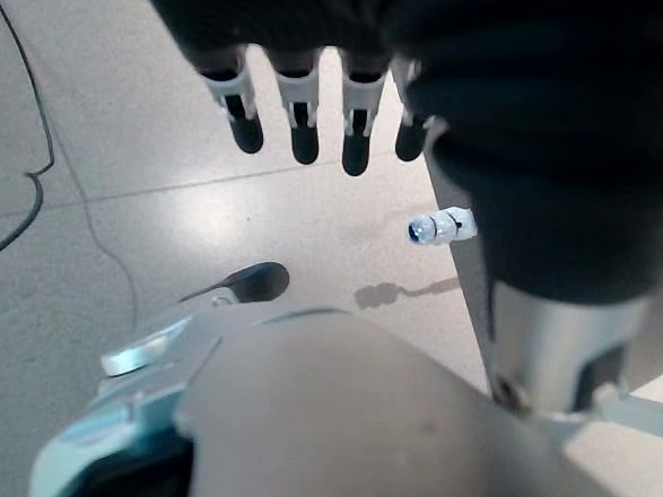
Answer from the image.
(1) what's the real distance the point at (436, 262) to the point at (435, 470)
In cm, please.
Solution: It comes to 63.1 cm.
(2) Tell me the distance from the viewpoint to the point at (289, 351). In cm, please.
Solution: I'd estimate 18.3 cm.
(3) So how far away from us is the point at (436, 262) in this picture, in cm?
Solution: 71.2 cm or so.
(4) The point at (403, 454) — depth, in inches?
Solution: Looks like 4.5 in.
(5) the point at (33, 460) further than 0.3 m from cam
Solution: Yep
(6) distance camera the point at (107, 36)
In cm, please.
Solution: Maybe 65.3 cm.
